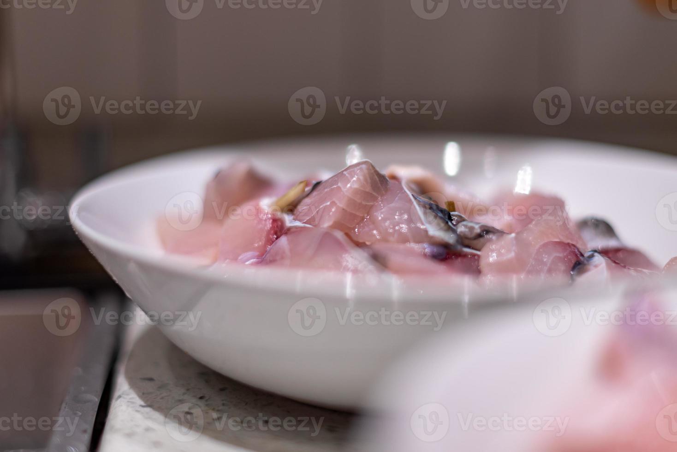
<question>What's the depth to the raw fish slice near [318, 251]? In cm, please. Number only.</question>
<answer>36.4</answer>
